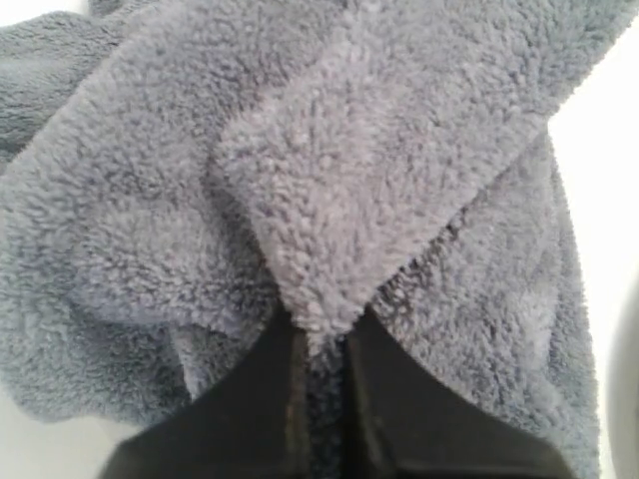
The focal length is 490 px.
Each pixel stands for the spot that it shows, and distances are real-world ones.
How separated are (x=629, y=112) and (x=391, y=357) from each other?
215 millimetres

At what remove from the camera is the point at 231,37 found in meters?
0.126

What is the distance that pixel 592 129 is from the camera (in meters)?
0.233

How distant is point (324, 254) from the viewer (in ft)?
0.340

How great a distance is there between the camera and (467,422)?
0.211 ft

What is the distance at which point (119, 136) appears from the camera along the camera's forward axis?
125 mm

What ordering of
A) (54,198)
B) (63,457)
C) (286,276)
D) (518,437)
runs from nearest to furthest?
1. (518,437)
2. (286,276)
3. (54,198)
4. (63,457)

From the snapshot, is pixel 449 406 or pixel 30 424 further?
pixel 30 424

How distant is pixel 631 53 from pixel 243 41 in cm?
20.5

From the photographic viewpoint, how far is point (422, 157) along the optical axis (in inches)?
4.64

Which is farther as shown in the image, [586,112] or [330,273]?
[586,112]

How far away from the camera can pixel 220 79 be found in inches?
5.03

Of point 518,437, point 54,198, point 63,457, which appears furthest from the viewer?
point 63,457

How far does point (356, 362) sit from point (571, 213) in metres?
0.187

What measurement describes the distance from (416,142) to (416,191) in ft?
0.040

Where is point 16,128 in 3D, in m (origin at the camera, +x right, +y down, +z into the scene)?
(-0.102, -0.030, 0.169)

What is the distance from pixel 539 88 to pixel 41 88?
15.8cm

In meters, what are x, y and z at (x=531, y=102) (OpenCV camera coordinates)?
(0.053, -0.028, 0.122)

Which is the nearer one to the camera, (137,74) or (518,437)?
(518,437)

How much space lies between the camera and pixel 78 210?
12.5cm

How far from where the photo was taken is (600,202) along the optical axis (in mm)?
231

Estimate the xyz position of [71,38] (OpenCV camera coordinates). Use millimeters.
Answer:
(-89, -65, 180)

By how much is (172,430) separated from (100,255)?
2.86 inches
